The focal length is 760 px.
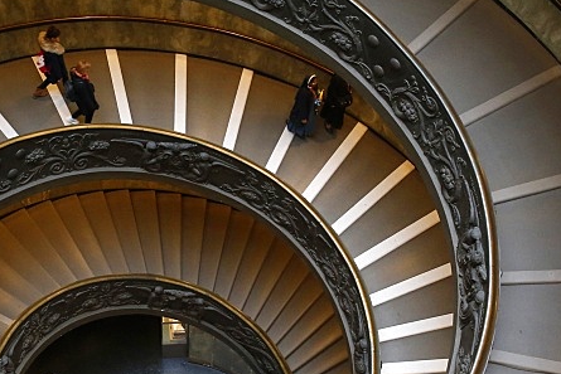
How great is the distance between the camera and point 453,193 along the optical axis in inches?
340

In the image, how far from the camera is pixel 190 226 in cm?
1333

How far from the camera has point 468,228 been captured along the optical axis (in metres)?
8.21

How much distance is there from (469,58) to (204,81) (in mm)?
4216

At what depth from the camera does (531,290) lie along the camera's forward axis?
7961 millimetres

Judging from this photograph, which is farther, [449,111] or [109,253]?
[109,253]

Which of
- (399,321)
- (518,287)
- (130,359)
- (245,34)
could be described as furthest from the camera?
(130,359)

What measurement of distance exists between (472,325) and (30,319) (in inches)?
253

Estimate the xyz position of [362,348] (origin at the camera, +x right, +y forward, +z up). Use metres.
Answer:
(1.02, 9.84, -2.06)

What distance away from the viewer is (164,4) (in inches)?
454

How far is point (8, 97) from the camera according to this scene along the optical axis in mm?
10882

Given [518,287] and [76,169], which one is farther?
[76,169]

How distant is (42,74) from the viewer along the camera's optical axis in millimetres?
11105

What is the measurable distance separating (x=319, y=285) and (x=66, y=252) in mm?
4190

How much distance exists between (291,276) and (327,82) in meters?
3.32

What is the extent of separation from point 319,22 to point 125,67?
12.5 feet

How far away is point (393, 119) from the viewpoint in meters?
9.34

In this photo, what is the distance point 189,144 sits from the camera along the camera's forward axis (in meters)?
10.9

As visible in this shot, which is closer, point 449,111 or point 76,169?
point 449,111

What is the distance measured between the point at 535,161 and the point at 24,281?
745 centimetres

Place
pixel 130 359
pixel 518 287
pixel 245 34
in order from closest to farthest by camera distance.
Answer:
pixel 518 287
pixel 245 34
pixel 130 359

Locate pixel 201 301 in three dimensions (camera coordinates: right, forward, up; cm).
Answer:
(-132, 1244, -189)

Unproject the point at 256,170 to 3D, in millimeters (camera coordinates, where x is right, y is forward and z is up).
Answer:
(-354, 10688, 218)
